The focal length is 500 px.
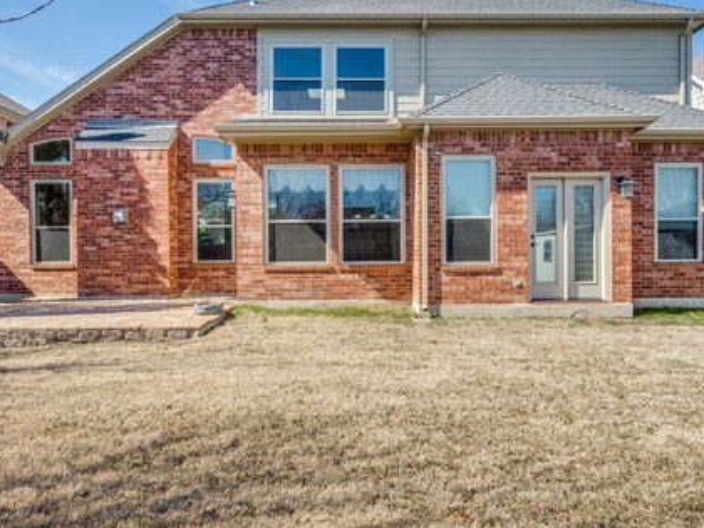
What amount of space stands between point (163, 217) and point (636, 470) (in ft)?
30.9

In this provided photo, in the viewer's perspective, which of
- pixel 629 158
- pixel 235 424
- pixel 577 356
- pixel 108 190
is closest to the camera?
pixel 235 424

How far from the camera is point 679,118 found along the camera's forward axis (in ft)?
31.1

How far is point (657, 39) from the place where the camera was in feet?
36.3

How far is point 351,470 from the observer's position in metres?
3.25

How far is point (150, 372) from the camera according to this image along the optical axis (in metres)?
5.45

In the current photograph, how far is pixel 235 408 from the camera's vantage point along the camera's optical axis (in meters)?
4.34

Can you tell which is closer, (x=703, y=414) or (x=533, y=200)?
(x=703, y=414)

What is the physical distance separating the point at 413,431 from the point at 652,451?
65.9 inches

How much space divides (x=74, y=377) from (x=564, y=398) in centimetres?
494

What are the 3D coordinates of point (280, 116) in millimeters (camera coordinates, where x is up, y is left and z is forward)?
(3252, 1571, 10815)

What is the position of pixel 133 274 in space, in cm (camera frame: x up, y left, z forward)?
(-19, 455, 1038)

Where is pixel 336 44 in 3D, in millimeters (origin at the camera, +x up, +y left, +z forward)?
(4864, 359, 10816)

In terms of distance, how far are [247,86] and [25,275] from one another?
633 centimetres

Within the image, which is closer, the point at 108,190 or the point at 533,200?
the point at 533,200

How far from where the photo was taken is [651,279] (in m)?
9.32

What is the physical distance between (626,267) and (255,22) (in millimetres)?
8890

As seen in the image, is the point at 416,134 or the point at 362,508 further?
the point at 416,134

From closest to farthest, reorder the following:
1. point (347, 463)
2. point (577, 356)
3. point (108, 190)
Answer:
point (347, 463) < point (577, 356) < point (108, 190)

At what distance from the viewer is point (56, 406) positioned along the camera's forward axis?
443 centimetres

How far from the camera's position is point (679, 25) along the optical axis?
11.0 m

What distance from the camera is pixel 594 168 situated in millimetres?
8356

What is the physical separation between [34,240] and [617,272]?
11.7 metres
